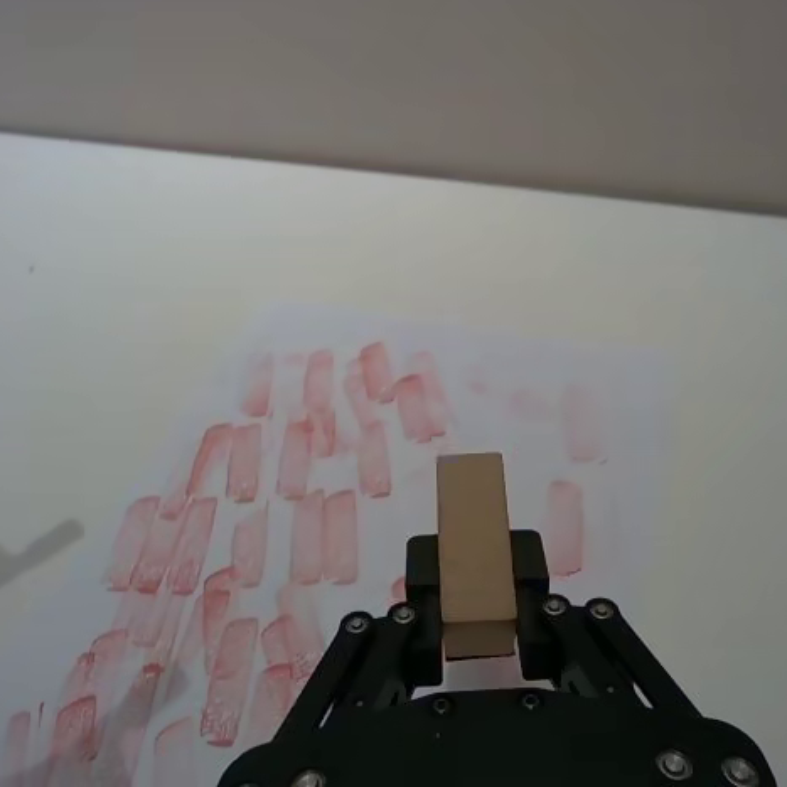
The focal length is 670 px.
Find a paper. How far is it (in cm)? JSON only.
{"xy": [191, 622], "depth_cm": 23.7}
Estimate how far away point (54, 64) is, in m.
0.444
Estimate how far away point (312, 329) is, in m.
0.331
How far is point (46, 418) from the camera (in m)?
0.303
